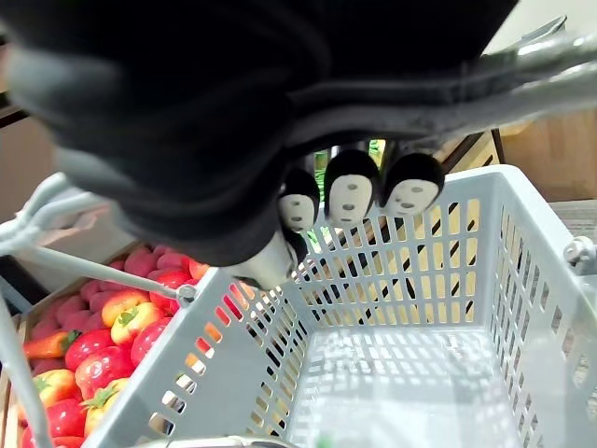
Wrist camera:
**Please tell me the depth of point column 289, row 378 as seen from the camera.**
Estimated at 33.3 centimetres.

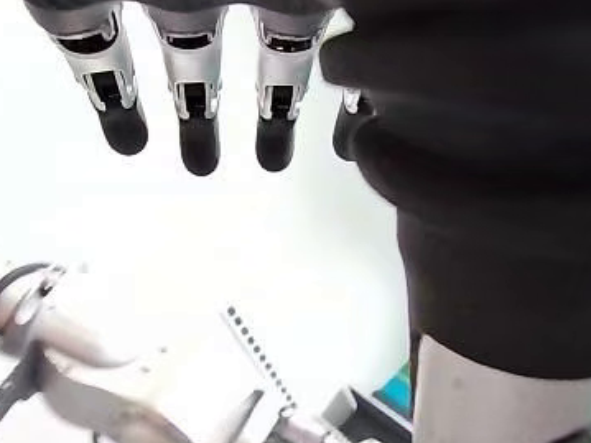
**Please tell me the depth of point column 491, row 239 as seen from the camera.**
Estimated at 7.1 centimetres.

